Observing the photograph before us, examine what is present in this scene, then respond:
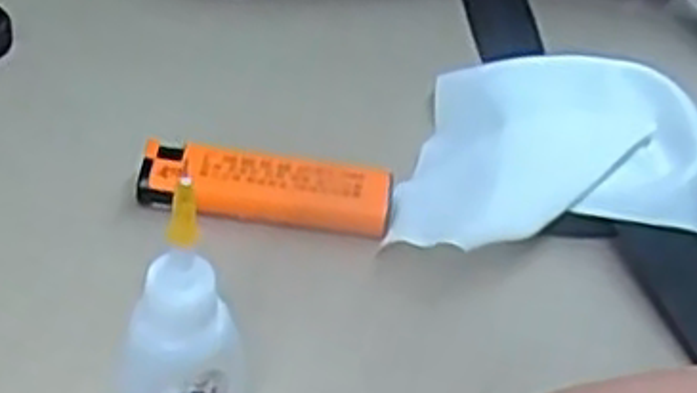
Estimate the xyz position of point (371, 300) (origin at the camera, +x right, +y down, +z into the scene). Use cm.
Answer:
(0.7, 3.1, 35.9)

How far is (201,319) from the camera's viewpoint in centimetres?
27.9

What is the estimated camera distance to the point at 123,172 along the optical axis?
38.8 cm

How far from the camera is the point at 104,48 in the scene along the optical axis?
43.8cm

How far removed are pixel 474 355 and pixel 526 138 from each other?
3.27 inches

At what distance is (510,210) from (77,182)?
140 mm

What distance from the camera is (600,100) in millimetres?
412

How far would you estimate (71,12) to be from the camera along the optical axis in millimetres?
452

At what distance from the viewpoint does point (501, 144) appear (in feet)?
1.29

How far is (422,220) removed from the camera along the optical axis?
1.232 ft

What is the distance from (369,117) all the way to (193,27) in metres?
0.08

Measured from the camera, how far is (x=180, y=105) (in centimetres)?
41.5

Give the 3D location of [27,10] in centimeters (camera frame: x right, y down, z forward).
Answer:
(-12.2, -7.1, 44.8)

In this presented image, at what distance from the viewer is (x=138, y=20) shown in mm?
451

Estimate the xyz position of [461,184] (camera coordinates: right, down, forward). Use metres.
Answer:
(0.036, -0.004, 0.387)
